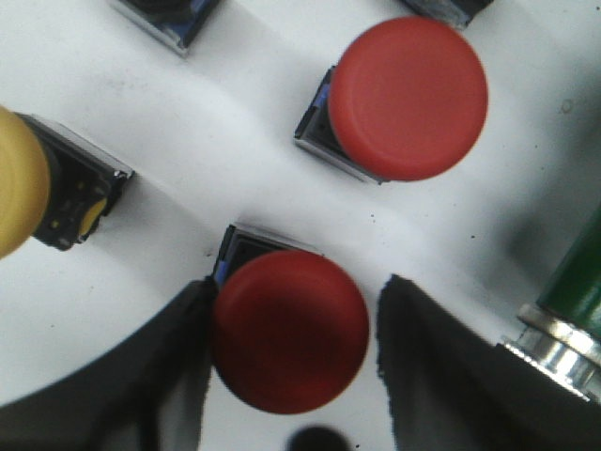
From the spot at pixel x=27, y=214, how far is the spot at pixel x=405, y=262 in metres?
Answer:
0.135m
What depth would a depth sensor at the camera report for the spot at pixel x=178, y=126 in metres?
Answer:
0.176m
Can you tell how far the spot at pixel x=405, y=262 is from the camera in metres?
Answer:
0.187m
